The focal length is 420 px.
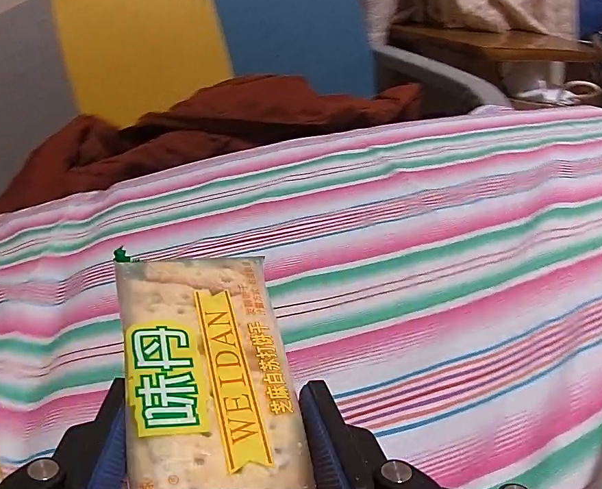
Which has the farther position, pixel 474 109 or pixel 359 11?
pixel 359 11

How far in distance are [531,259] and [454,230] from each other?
0.224 feet

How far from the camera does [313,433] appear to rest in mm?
97

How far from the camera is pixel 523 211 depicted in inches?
13.40

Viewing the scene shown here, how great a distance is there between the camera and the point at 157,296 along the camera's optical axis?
4.78 inches

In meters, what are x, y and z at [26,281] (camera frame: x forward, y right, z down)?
(0.320, -0.244, 0.031)

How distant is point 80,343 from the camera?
0.25 meters

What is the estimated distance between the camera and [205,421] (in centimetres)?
9.5

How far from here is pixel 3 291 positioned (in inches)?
12.09

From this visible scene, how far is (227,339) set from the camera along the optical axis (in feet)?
0.38

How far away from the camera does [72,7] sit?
794 millimetres

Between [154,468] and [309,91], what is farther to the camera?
[309,91]

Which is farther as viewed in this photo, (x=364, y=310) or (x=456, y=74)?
(x=456, y=74)

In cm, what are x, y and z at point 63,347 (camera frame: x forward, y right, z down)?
(25.4, -16.4, 7.1)

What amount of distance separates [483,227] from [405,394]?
178 millimetres

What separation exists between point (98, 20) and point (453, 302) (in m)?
0.97

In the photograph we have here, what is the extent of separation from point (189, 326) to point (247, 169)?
34.7 centimetres

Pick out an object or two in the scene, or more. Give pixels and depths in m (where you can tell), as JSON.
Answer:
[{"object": "dark red garment", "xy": [234, 127], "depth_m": 0.582}, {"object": "clear cracker packet", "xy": [214, 409]}]
